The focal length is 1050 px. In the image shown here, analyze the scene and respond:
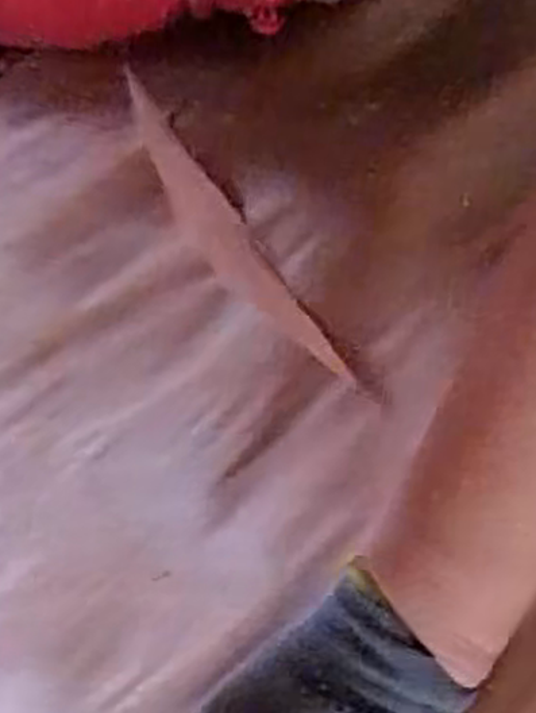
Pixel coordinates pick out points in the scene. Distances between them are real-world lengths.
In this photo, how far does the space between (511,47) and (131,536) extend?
26.7 centimetres

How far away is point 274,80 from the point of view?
48.2 cm

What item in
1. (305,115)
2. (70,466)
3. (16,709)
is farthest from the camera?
(305,115)

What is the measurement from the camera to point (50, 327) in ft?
1.449

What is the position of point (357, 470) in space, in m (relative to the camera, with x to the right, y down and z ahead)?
(0.035, 0.046, 0.420)

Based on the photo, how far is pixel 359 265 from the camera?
1.474ft

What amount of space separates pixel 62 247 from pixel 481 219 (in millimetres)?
178

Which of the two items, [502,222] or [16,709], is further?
[502,222]

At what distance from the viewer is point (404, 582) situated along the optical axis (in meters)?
0.343

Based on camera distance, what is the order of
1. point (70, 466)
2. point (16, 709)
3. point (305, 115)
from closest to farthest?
point (16, 709), point (70, 466), point (305, 115)

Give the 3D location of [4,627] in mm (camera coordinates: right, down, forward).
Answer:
(-102, 105, 400)

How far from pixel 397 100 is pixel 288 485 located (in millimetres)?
181

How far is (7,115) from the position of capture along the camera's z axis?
1.617 ft

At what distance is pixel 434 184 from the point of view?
0.460m

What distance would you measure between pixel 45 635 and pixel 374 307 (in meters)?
0.188

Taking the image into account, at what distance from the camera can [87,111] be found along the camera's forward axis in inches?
19.02

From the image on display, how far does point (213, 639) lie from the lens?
15.66 inches

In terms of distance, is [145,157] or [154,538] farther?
[145,157]

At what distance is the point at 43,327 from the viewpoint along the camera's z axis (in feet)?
1.450

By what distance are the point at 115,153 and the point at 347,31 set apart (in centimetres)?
12.0

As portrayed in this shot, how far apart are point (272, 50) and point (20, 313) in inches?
6.54

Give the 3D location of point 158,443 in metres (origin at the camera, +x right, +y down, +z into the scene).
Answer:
(-0.045, 0.036, 0.427)

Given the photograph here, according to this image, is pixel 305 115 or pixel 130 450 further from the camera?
pixel 305 115
